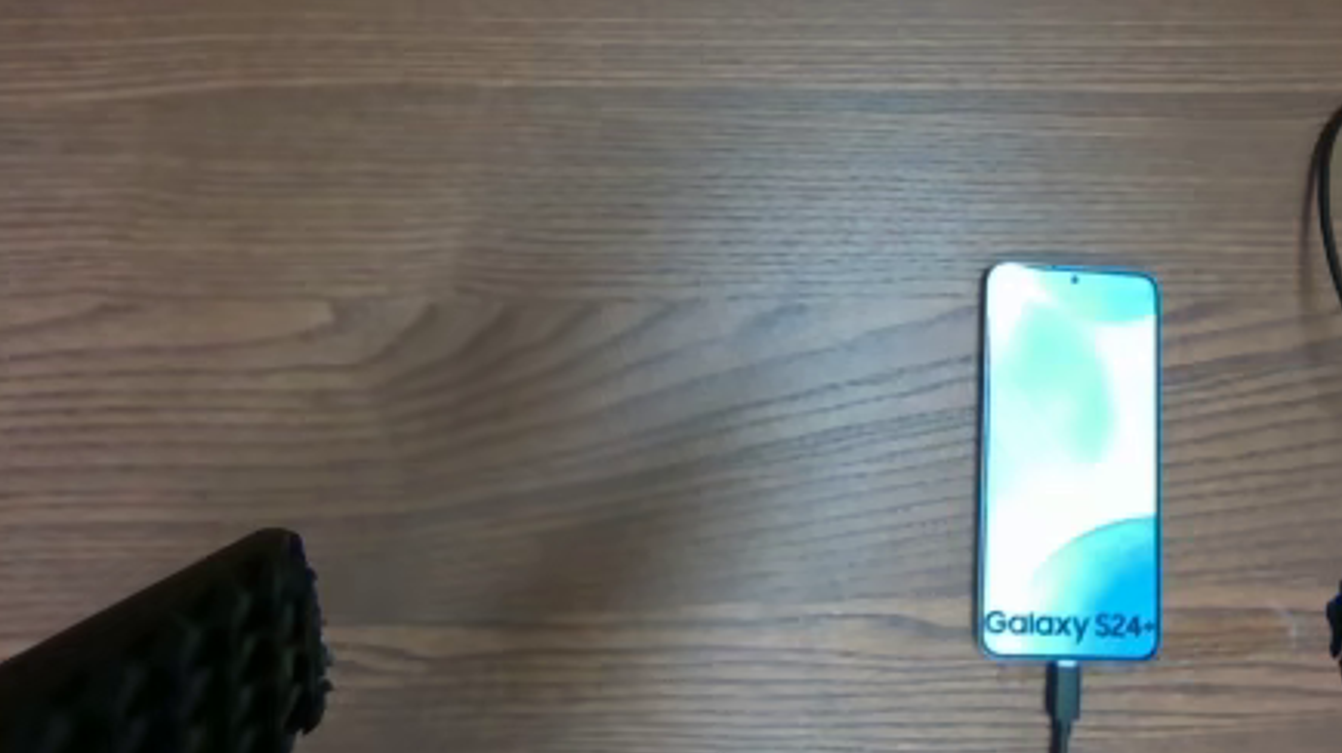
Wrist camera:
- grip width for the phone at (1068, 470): 75 mm
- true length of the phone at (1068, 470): 158 mm
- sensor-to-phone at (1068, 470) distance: 410 mm
